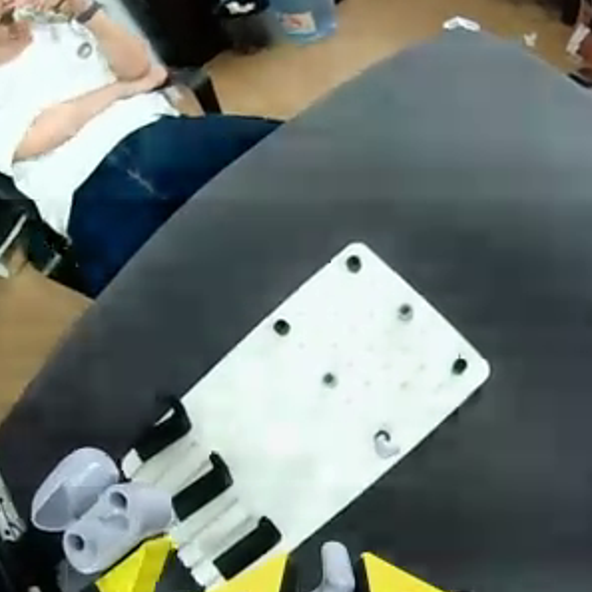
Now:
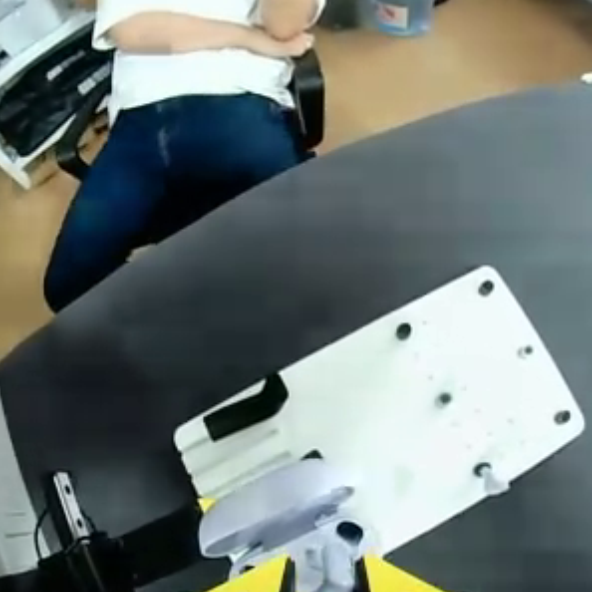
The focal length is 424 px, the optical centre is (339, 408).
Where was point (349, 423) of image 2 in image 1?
[251, 425]
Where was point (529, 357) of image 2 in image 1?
[410, 317]
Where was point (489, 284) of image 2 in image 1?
[355, 258]
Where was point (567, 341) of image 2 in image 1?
[452, 291]
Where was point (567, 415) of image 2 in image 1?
[463, 364]
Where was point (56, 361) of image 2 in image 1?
[31, 428]
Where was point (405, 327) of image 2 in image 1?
[282, 324]
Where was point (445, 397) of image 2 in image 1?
[330, 378]
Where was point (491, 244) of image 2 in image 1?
[361, 219]
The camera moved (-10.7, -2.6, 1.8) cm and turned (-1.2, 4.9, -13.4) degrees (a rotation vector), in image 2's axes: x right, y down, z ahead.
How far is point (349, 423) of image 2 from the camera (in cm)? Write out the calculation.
Match in image 1: (251, 425)
Lens distortion: small
Corrected for the turn = (251, 425) rotated by (1.2, -4.9, 13.4) degrees = (212, 391)
Shift in x = 212 - 349 = -137 px
Pixels from centre = 212 - 339 = -127 px
Depth = (focal length * move right - pixels from centre * move ahead) / shift = (424 * (-10.7) - (-127) * 1.8) / (-137) = (-4536.8 - (-228.6)) / (-137) = -4308.2 / (-137) = 31.4 cm
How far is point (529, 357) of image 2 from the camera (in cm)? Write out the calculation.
Match in image 1: (410, 317)
Lens distortion: too large to triangulate
Depth: about 31.3 cm
